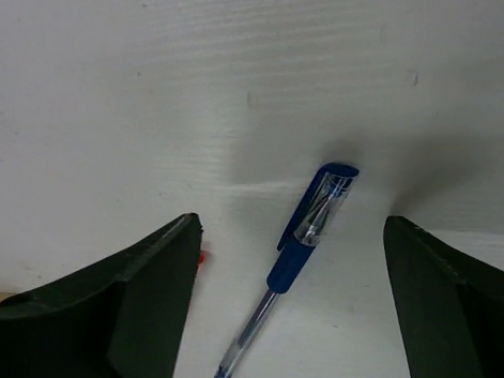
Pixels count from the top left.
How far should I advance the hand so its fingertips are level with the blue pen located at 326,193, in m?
0.006 m

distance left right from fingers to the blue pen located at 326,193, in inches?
right 0.5 in

